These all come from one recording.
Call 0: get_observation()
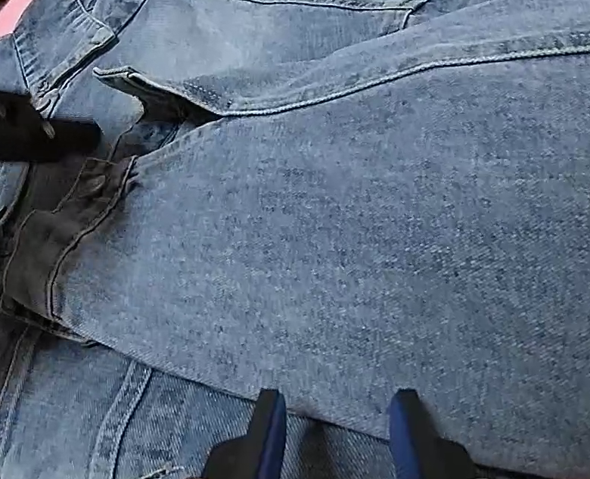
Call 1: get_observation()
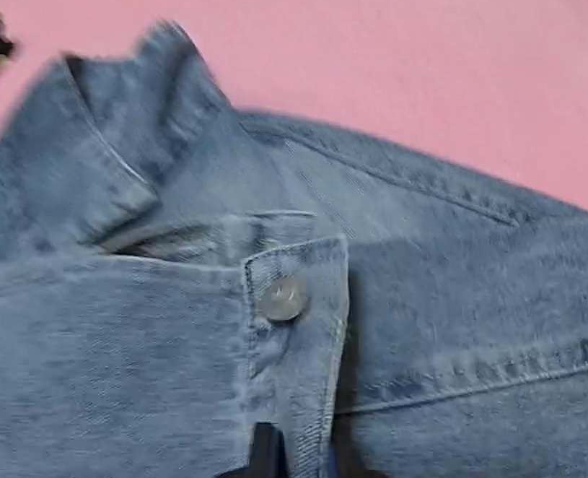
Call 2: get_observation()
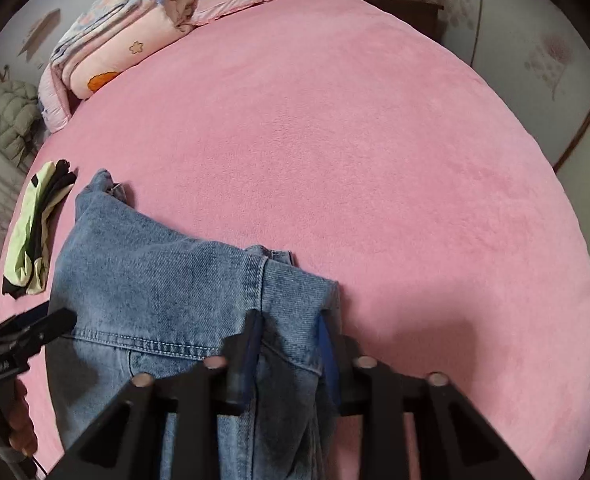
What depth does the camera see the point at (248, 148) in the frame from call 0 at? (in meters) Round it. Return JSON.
{"result_m": 0.17}
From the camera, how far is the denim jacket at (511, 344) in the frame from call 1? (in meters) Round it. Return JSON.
{"result_m": 0.14}
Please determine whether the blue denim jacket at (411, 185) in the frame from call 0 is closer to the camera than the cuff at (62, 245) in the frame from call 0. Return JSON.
{"result": true}
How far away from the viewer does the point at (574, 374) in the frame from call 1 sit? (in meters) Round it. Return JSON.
{"result_m": 0.13}
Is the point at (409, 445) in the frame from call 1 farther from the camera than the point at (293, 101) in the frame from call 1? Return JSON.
{"result": false}
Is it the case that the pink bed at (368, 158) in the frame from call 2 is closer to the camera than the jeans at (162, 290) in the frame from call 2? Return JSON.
{"result": false}
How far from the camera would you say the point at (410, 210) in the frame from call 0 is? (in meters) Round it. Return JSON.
{"result_m": 0.13}
